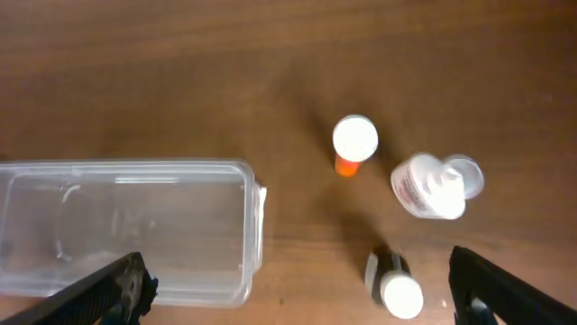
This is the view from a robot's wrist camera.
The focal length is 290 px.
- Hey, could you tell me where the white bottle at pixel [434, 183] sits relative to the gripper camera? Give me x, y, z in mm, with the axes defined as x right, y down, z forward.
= (118, 18, 232)
